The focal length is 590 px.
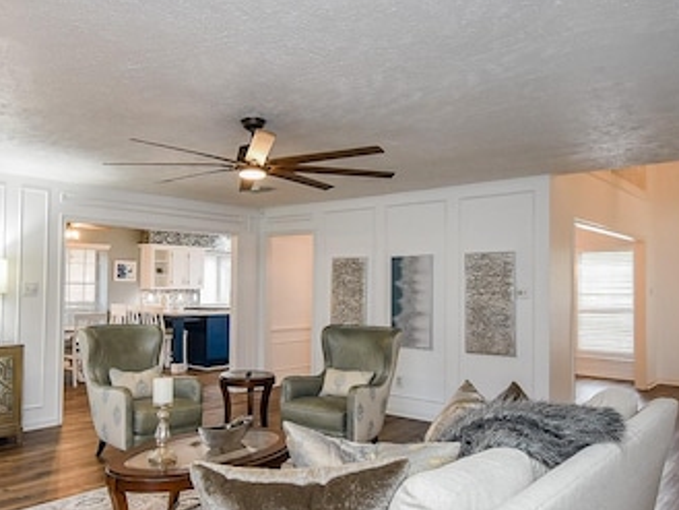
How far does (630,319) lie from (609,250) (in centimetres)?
103

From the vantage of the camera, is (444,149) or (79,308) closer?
(444,149)

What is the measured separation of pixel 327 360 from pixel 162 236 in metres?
5.44

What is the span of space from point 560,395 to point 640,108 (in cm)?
304

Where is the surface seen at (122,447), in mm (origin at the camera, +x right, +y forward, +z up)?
(-1537, 3928, -1354)

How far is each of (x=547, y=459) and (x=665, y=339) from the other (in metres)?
7.80

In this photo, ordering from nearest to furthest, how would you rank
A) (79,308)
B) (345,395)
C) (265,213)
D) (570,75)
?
(570,75)
(345,395)
(265,213)
(79,308)

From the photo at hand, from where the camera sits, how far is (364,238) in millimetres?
6655

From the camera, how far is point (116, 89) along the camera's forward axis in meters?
2.93

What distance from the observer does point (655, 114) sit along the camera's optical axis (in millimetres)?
3634

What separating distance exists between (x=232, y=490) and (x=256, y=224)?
20.2 ft

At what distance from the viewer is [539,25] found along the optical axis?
94.6 inches

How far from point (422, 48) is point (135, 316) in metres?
7.89

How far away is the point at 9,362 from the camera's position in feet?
15.1

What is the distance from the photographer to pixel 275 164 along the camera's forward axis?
11.1 feet

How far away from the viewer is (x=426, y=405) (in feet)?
20.0

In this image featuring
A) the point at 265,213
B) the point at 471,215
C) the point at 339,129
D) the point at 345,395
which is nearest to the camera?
the point at 339,129

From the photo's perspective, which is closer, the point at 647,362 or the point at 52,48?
the point at 52,48

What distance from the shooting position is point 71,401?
6363 millimetres

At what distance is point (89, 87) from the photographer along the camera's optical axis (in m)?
2.90

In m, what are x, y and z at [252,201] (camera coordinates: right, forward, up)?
(-1.06, 6.86, 0.62)

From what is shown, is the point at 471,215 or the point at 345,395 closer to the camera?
the point at 345,395

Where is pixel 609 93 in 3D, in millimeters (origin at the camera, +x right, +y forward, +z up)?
(1380, 3258, 830)
